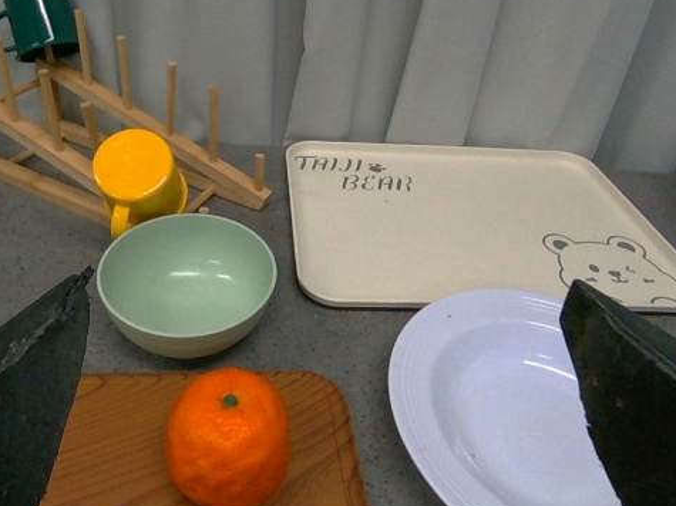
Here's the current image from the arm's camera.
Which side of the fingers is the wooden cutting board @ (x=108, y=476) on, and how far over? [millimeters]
Left 108 millimeters.
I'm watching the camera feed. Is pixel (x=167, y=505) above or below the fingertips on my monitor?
Below.
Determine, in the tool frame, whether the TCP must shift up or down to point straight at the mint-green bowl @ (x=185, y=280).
Down.
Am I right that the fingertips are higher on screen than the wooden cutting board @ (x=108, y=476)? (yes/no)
Yes.
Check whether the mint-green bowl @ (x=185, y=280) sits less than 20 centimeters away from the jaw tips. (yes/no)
No.
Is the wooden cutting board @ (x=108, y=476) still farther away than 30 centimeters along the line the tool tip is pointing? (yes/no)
No.
